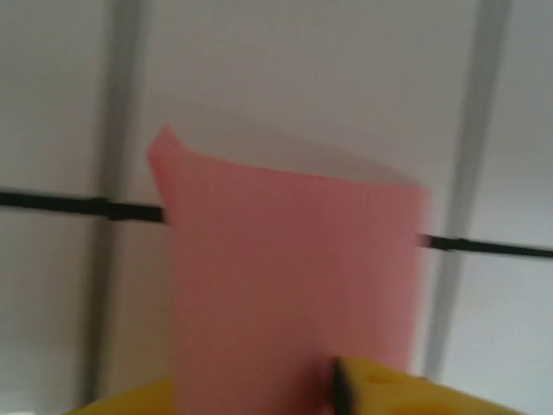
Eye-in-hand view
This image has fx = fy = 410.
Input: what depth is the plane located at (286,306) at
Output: 9.8 cm.
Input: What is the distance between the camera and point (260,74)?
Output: About 10.3 cm.
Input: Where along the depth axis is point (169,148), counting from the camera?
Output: Estimated at 9.6 cm.
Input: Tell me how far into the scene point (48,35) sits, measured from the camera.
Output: Looks like 8.7 cm.
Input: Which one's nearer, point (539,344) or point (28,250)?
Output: Point (28,250) is nearer.
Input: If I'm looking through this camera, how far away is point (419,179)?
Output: It's about 12.2 cm away.
